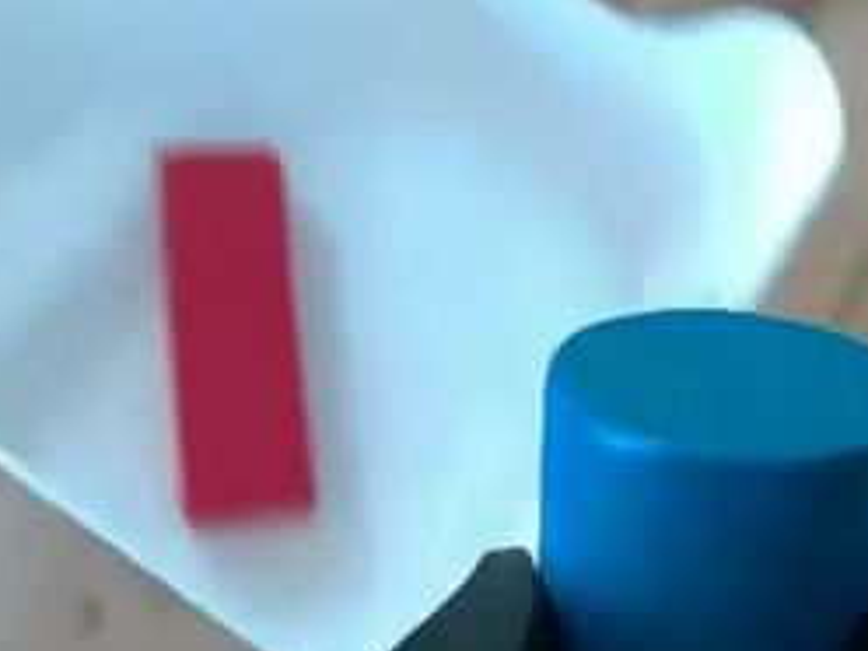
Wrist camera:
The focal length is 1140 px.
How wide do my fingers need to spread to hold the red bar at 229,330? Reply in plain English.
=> About 2.4 cm.
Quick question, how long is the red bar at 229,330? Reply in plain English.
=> Around 7.8 cm, longest side.
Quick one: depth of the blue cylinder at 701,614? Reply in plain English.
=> Around 9.0 cm.
